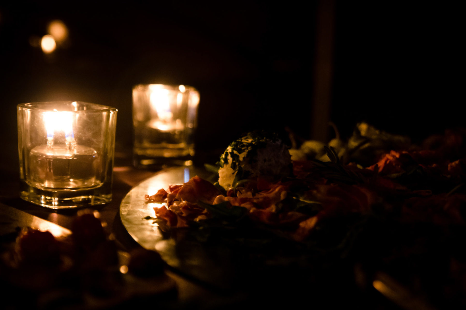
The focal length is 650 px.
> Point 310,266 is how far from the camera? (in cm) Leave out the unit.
29.4
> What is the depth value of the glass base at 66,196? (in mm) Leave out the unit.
382
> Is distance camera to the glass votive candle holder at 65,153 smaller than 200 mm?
No.
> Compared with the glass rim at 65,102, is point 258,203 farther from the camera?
No.
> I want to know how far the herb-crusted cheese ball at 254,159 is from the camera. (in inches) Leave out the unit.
15.5
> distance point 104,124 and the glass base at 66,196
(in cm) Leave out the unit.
4.8
